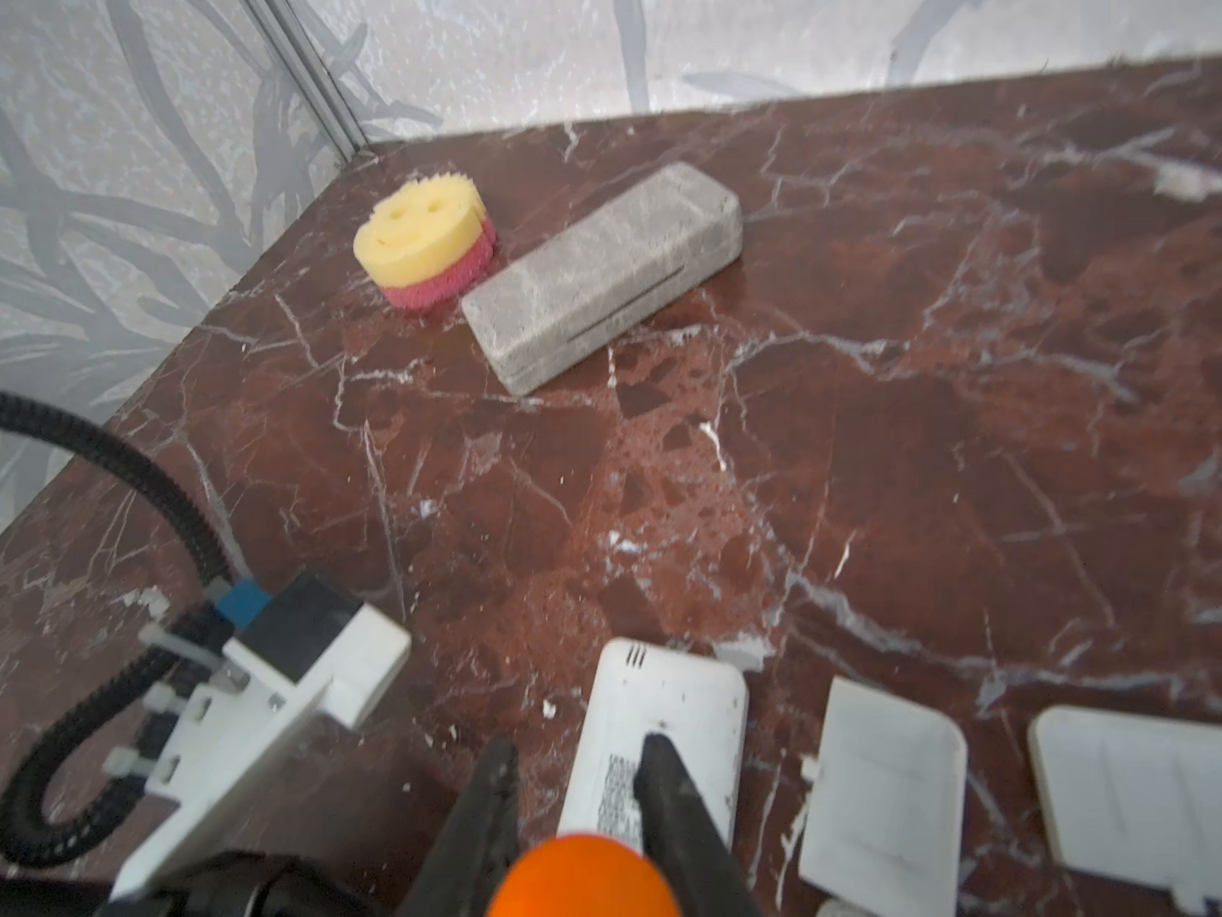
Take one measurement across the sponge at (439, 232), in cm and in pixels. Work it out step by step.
Real span ~ 9.4 cm
Opposite edges: (372, 279), (482, 204)
Span in the image = sqrt((482 - 372)**2 + (279 - 204)**2) = 133 px
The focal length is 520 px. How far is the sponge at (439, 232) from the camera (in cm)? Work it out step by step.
Depth = focal length * real span / span in the image = 520 * 9.4 / 133 = 36.8 cm
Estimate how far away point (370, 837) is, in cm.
20.2
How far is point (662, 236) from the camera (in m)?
0.282
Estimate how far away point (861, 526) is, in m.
0.205
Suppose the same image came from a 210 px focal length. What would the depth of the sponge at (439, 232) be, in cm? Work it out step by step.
Depth = focal length * real span / span in the image = 210 * 9.4 / 133 = 14.8 cm
